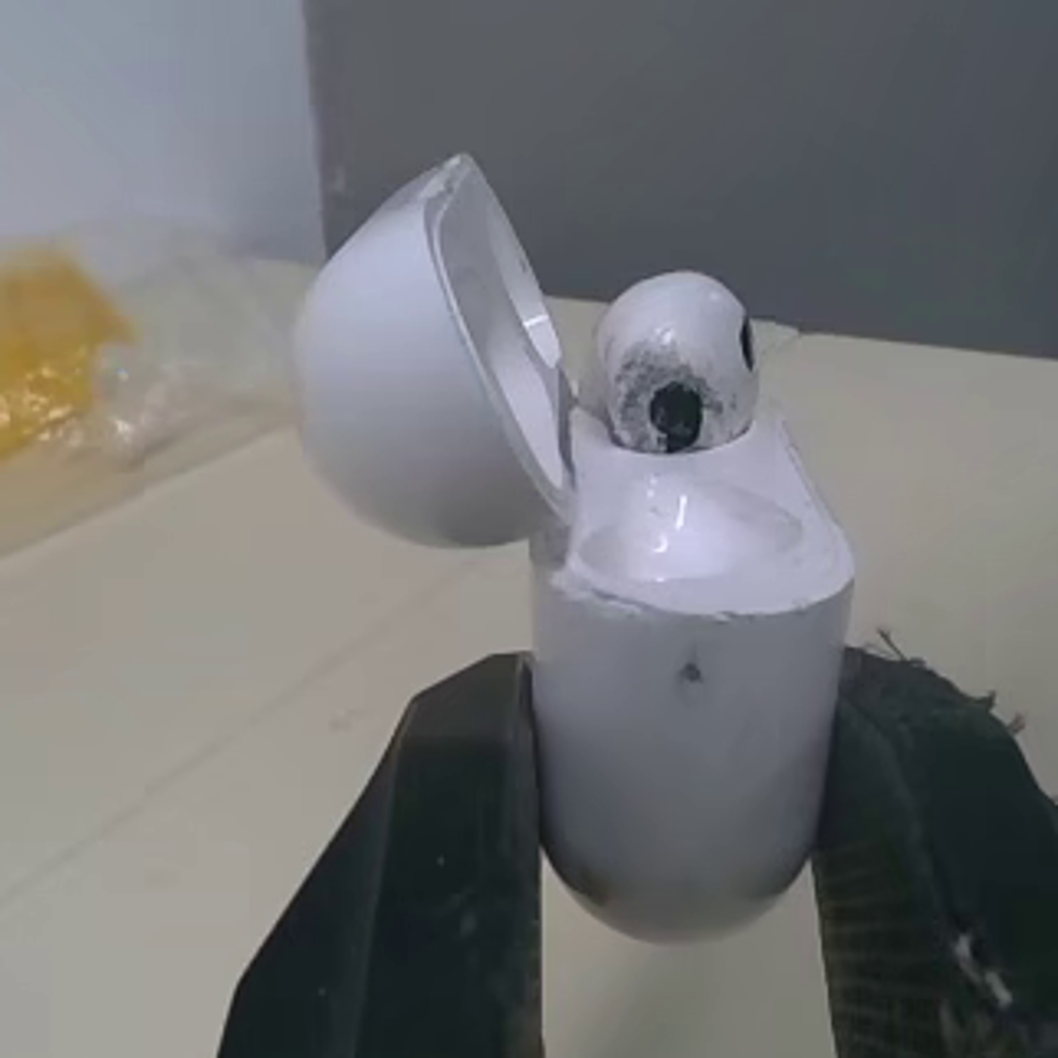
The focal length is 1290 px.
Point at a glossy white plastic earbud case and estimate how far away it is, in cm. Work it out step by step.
Pixel: (691, 563)
Edge pixels: (411, 184), (806, 856)
Size in pixels = √((806 − 411)² + (856 − 184)²) = 779 px
Actual size ≈ 5.0 cm
Distance from the camera = focal length × actual size ÷ size in pixels = 1290 × 5.0 ÷ 779 = 8.3 cm
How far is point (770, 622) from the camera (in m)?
0.075
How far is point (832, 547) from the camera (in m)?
0.079
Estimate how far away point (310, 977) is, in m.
0.065
